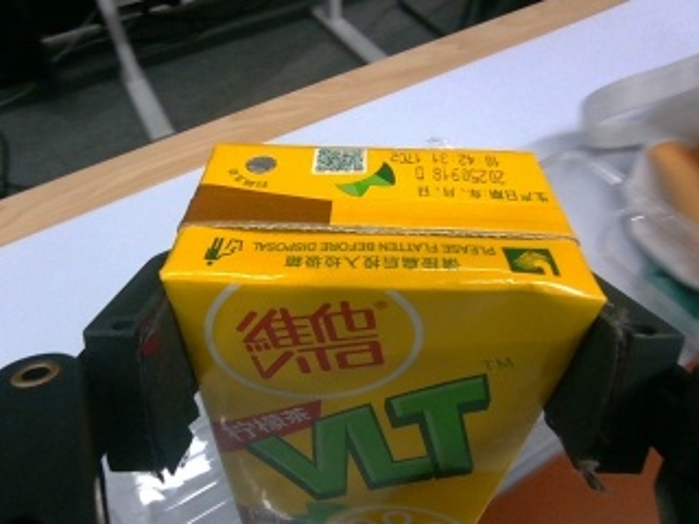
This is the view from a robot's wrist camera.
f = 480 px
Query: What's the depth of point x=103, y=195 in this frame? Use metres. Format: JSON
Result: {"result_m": 0.362}
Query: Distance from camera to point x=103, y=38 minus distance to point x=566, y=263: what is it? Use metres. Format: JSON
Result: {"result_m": 1.617}
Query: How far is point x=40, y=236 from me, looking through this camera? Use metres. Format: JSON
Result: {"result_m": 0.309}
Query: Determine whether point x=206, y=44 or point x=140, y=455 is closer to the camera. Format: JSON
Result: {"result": "point x=140, y=455"}
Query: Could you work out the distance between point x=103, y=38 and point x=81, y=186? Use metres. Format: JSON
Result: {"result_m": 1.686}
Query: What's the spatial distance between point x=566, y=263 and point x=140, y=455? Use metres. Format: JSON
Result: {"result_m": 0.073}
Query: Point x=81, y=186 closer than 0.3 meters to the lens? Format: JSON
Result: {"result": false}
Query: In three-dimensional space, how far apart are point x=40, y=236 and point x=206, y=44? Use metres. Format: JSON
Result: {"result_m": 1.646}
